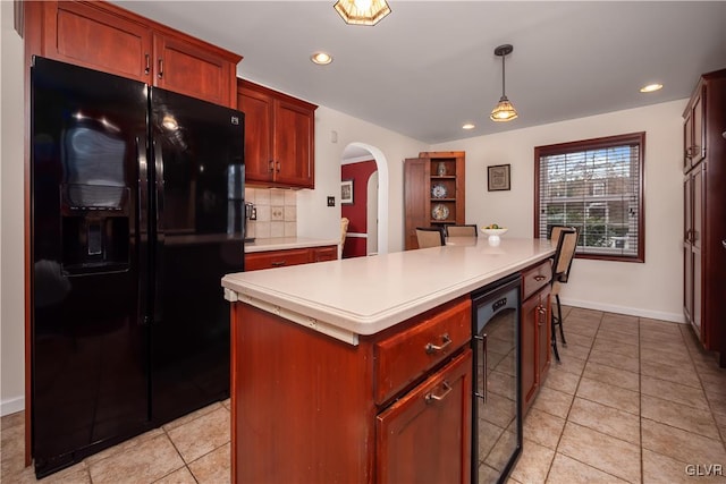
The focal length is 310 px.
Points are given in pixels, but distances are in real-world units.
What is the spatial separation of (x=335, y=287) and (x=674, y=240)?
4.31 meters

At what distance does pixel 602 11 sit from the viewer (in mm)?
1937

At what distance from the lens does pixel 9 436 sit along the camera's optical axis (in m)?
1.65

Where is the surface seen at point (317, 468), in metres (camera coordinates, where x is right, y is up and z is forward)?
(-0.11, -0.56, 0.77)

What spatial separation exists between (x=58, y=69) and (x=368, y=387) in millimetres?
1869

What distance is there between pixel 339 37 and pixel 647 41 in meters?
2.20

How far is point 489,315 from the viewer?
1104mm

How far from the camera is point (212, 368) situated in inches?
75.8

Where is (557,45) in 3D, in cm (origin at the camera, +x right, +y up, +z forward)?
(143, 144, 230)

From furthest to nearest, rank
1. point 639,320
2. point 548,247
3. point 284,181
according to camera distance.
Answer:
point 639,320
point 284,181
point 548,247

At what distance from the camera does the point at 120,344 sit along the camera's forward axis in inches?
62.2

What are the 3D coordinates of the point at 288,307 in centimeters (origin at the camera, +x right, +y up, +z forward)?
(-18, -16, 78)

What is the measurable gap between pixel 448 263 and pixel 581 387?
1.62 meters

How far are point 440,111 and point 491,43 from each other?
1.43m

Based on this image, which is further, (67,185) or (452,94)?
(452,94)

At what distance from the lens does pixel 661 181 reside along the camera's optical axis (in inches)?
136

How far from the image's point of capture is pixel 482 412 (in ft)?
3.59

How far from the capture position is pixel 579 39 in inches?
87.5

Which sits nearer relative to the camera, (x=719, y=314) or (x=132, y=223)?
(x=132, y=223)

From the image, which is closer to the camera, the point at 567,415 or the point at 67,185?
the point at 67,185

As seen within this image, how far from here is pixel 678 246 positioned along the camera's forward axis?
3410mm

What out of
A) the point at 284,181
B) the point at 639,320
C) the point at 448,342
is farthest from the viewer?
the point at 639,320

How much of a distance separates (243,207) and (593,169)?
163 inches
